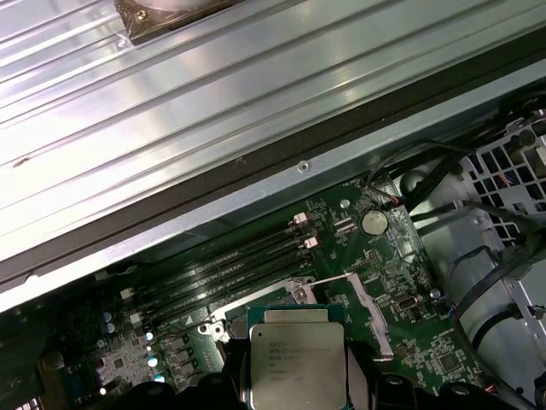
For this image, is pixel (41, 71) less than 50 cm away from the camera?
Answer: yes
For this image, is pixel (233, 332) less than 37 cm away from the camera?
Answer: yes
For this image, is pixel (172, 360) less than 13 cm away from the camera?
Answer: no
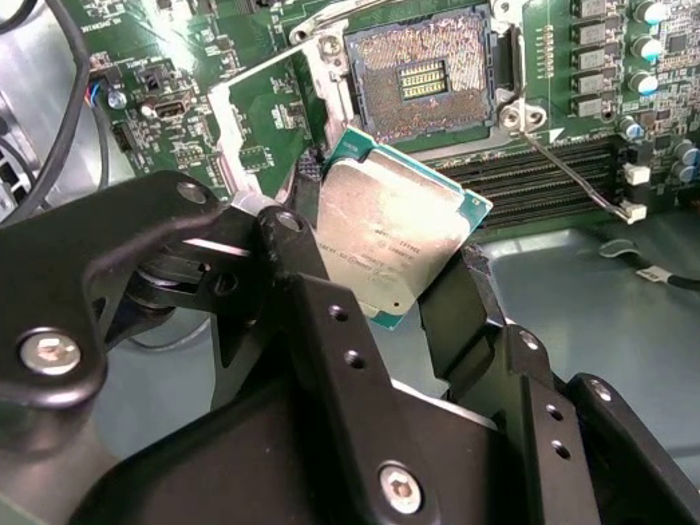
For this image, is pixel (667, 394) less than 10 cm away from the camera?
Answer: no
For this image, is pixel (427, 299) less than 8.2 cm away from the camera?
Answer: no
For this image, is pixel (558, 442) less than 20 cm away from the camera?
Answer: yes
